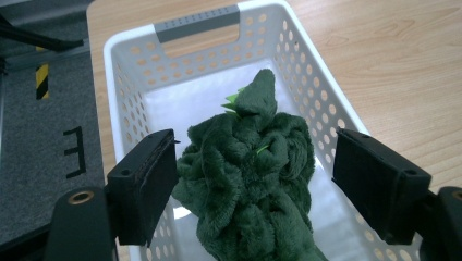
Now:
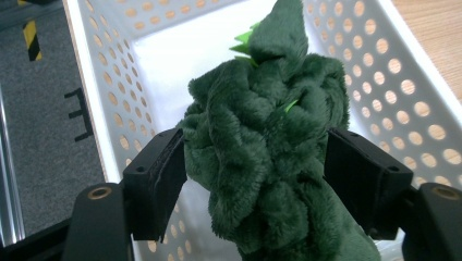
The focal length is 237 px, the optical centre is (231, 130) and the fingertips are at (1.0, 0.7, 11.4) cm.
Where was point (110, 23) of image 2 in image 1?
[130, 80]
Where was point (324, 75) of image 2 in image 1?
[290, 128]
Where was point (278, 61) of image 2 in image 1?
[254, 117]
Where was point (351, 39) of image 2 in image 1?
[313, 102]
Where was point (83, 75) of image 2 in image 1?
[109, 118]
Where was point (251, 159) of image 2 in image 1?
[230, 184]
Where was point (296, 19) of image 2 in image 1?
[269, 88]
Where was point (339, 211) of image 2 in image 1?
[298, 232]
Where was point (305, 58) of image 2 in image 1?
[275, 115]
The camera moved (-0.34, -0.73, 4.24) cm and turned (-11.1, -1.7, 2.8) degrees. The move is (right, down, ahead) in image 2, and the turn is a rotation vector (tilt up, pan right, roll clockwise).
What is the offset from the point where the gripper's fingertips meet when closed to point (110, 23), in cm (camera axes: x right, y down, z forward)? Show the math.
Match in image 1: (130, 80)
Lens distortion: small
With the camera's turn undone = (130, 80) rotated by (11.1, 1.7, -2.8) degrees = (129, 36)
Disparity in x = 129 - 110 = 19 px
Pixels from centre = 129 - 231 = -102 px
Depth = (focal length · move right - pixels from centre · move ahead) / disparity = (237 · (-0.34) - (-102) · 4.24) / 19 = (-80.58 - (-432.48)) / 19 = 351.9 / 19 = 18.5 cm
Right of the camera ≈ -9.5 cm
Down from the camera ≈ -8.5 cm
From the fingertips = (right, down, depth) - fingertips = (-9.5, -8.5, 18.5) - (1.0, 0.7, 11.4) = (-10.5, -9.2, 7.1) cm
If I closed now, would that point be between the fingertips? no
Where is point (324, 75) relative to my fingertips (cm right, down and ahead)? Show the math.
Match in image 1: (290, 128)
Lens distortion: small
With the camera's turn undone = (290, 128) rotated by (11.1, 1.7, -2.8) degrees = (298, 78)
Disparity in x = 298 - 324 = -26 px
Pixels from centre = 298 - 231 = 67 px
Depth = (focal length · move right - pixels from centre · move ahead) / disparity = (237 · (-0.34) - 67 · 4.24) / (-26) = (-80.58 - 284.08) / (-26) = -364.66 / (-26) = 14.0 cm
Right of the camera = (x - centre x) · depth / focal length = (324 - 231) · 14.0 / 237 = 5.5 cm
Down from the camera = (y - centre y) · depth / focal length = (75 - 130) · 14.0 / 237 = -3.2 cm
From the fingertips = (right, down, depth) - fingertips = (5.5, -3.2, 14.0) - (1.0, 0.7, 11.4) = (4.5, -3.9, 2.6) cm
If I closed now, would that point be between the fingertips? no
